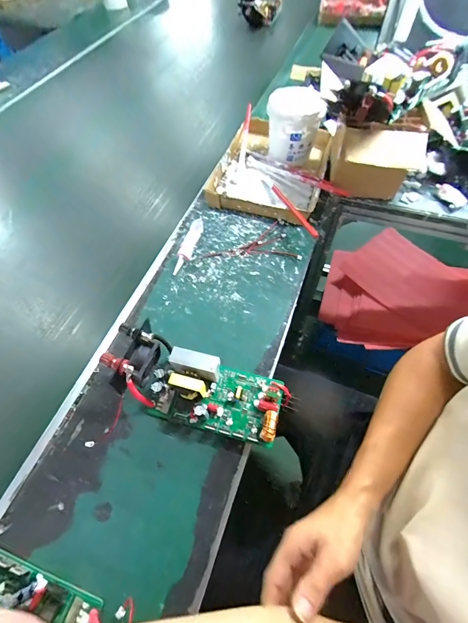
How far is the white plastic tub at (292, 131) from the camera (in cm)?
65.8
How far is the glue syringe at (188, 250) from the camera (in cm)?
56.7
